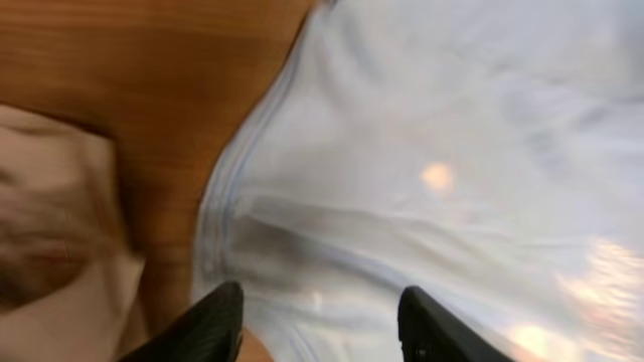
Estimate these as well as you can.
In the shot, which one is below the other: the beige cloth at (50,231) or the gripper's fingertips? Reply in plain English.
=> In the shot, the gripper's fingertips are below the beige cloth at (50,231).
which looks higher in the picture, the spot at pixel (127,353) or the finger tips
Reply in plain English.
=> The finger tips are higher in the picture.
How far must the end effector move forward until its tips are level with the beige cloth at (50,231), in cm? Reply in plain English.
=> 4.5 cm more.
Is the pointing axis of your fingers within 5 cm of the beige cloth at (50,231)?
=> no
